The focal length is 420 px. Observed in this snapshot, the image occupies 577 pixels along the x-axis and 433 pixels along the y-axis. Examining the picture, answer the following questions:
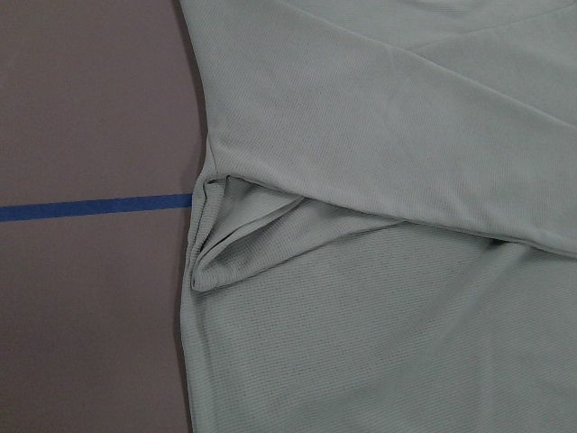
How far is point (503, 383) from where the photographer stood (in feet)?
0.993

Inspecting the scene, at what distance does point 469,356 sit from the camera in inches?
11.90

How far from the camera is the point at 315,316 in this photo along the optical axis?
0.937 ft

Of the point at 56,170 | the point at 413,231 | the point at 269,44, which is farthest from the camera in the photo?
the point at 269,44

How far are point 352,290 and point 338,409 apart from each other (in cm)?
7.8

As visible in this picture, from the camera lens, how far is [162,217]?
0.933ft

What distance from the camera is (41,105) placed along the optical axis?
0.289 meters

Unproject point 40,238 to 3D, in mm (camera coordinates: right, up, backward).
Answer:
(-156, -12, -262)

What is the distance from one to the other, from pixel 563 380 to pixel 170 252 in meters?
0.305

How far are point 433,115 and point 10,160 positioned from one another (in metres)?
0.325

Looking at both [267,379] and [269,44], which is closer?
[267,379]

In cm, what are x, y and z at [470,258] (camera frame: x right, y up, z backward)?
(14.2, -3.1, -32.8)

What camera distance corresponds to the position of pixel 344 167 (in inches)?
12.86

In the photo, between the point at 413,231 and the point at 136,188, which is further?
the point at 413,231

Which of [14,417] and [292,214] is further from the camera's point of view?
[292,214]

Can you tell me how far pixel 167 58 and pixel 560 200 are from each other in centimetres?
35.1

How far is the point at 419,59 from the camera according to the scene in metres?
0.383

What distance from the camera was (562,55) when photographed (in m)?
0.433

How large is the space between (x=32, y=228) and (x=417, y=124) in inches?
11.79

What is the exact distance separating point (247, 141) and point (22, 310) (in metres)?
0.183

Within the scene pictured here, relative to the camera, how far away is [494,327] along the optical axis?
315mm

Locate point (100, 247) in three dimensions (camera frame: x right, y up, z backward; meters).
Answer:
(-0.121, -0.018, -0.269)

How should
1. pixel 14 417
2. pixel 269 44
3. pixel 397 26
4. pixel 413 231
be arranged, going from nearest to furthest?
pixel 14 417
pixel 413 231
pixel 269 44
pixel 397 26
